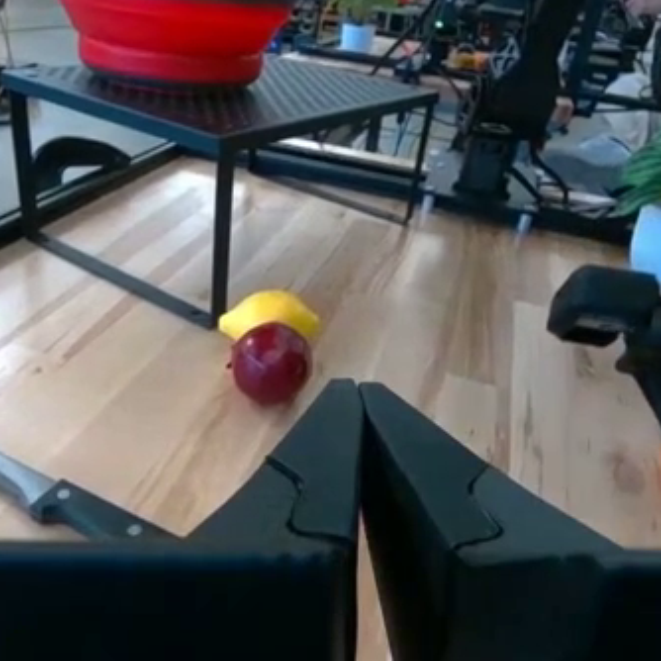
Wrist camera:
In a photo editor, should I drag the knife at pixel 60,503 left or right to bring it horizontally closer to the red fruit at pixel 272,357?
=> right
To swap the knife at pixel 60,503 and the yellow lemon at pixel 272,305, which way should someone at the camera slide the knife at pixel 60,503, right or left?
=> right
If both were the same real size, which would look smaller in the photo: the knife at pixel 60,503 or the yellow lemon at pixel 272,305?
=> the yellow lemon
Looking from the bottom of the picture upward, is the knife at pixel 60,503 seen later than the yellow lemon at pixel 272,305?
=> no
